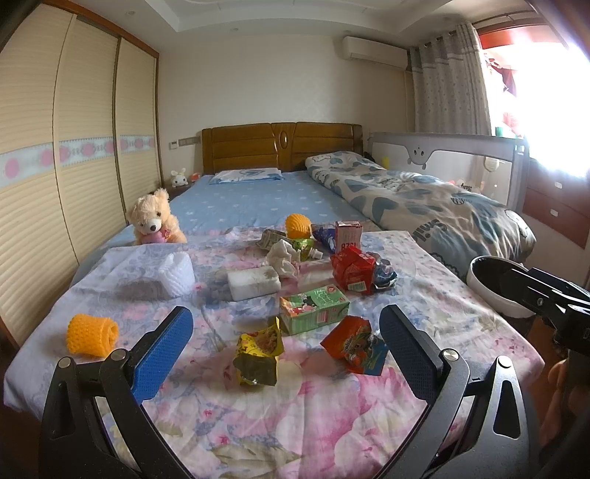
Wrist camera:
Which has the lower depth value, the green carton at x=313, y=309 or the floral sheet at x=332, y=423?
the floral sheet
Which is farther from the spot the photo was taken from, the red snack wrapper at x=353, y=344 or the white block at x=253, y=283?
the white block
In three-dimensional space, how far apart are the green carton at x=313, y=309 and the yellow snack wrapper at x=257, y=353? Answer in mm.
102 mm
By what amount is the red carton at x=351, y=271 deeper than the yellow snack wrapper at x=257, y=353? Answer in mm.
132 mm
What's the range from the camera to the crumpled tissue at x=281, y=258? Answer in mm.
396 mm
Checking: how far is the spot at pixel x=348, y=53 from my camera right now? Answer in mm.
1798 mm
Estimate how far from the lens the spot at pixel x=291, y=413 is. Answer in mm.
170 mm
